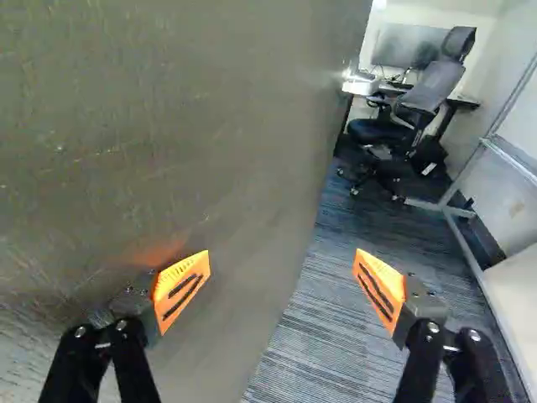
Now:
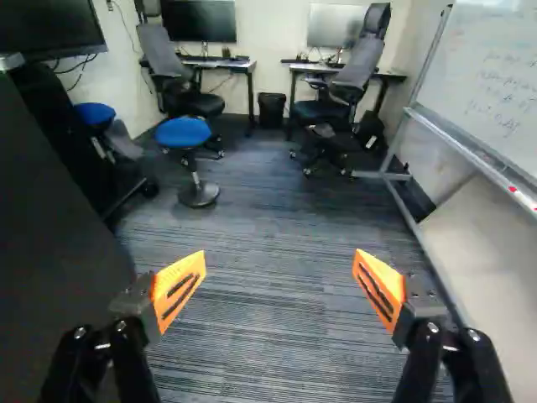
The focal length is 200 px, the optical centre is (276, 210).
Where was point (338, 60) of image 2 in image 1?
[403, 80]
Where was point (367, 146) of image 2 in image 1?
[424, 173]
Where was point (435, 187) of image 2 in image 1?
[505, 231]
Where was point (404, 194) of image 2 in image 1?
[467, 233]
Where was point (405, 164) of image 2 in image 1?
[469, 199]
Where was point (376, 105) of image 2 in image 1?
[438, 130]
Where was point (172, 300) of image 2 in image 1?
on the gripper
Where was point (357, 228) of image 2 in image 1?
[409, 264]
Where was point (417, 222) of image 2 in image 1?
[483, 269]
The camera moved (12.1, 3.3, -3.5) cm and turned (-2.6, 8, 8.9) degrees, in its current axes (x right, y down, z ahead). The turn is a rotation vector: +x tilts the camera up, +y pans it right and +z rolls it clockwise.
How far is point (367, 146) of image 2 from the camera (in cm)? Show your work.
Match in image 1: (424, 173)
Lens distortion: small
With the camera's turn undone = (424, 173) rotated by (2.6, -8, -8.9) degrees = (379, 148)
Shift in x = 379 - 367 = 12 px
Pixels from centre = 379 - 276 = 103 px
Depth = (focal length * move right - pixels from centre * move ahead) / shift = (200 * 12.1 - 103 * (-3.5)) / 12 = (2420 - (-360.5)) / 12 = 2780.5 / 12 = 231.7 cm
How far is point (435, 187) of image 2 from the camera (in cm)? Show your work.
Match in image 1: (505, 231)
Lens distortion: too large to triangulate
Depth by eye: about 152.3 cm
